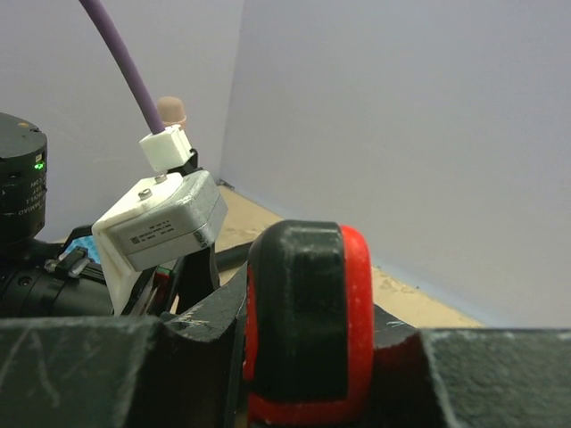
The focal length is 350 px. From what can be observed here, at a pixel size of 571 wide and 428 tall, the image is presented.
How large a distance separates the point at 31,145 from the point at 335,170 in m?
0.68

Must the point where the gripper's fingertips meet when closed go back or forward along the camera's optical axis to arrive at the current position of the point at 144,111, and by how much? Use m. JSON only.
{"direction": "forward", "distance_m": 0.019}

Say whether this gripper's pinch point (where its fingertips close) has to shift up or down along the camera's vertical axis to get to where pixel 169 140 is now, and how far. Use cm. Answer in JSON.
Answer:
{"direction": "up", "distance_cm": 5.7}

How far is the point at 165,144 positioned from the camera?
0.17 metres

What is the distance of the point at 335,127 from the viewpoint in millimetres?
763

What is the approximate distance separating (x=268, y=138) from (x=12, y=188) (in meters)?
0.74

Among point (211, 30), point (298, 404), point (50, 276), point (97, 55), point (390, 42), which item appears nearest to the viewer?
point (298, 404)

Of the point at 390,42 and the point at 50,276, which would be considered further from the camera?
the point at 390,42

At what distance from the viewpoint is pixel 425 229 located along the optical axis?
72.2 centimetres

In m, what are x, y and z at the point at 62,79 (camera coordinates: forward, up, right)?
(0.573, 0.231, -0.380)

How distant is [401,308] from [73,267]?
0.61 meters

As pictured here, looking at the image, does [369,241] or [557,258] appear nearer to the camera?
[557,258]

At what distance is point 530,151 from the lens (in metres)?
0.58

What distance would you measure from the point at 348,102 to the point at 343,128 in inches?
2.14

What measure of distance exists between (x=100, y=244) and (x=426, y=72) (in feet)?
2.10

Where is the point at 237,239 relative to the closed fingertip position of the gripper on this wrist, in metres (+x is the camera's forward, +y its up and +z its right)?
(0.616, -0.026, -0.118)

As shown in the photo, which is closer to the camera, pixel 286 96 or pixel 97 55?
pixel 97 55

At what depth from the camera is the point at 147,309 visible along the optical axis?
0.18 metres

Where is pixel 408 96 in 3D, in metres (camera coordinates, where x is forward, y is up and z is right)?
(0.659, 0.232, 0.218)

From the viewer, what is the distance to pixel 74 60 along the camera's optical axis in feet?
1.89

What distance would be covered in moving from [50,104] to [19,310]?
0.53 m

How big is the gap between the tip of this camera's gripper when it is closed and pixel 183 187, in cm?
5.8

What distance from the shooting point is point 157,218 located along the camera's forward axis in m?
0.14

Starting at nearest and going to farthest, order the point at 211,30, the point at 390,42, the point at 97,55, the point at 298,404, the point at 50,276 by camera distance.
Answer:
1. the point at 298,404
2. the point at 50,276
3. the point at 97,55
4. the point at 390,42
5. the point at 211,30

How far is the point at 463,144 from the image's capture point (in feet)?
2.07

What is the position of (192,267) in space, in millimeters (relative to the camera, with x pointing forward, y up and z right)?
(227, -31, -65)

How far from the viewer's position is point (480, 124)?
60.5 cm
